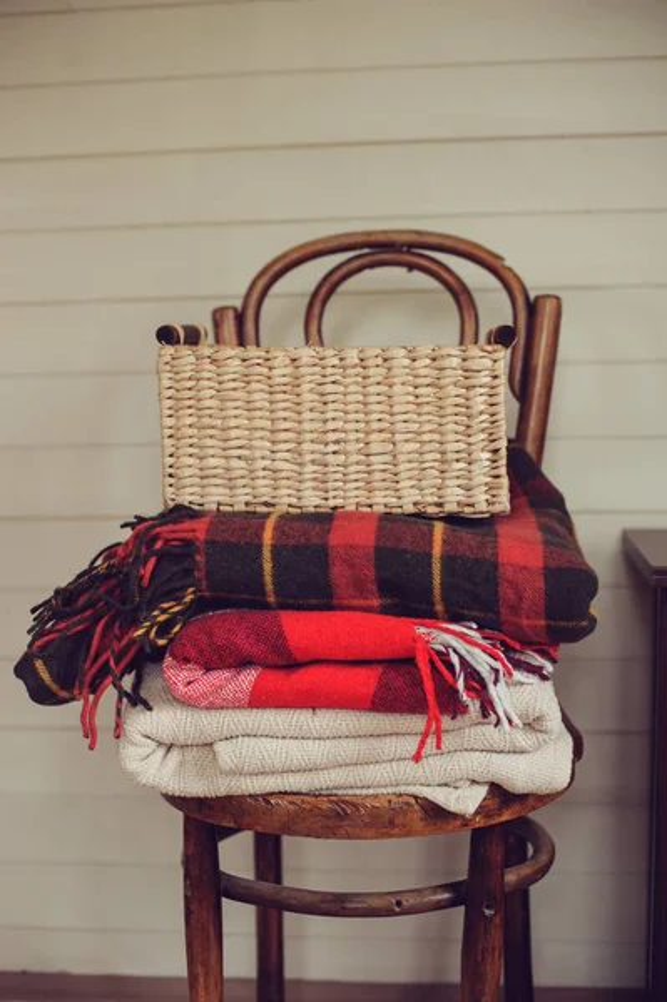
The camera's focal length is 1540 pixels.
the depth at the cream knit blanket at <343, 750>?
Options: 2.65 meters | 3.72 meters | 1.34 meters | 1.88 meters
1.34 meters
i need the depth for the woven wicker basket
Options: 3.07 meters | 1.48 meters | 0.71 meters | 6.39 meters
1.48 meters
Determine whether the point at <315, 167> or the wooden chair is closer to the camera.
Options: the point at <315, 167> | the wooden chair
the wooden chair
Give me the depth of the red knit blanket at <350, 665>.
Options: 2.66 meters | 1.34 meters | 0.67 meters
1.34 meters
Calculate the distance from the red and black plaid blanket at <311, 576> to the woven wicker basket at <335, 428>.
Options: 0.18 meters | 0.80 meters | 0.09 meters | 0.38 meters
0.18 meters
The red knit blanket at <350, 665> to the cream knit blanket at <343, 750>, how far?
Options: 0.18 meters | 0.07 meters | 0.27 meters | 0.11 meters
0.07 meters
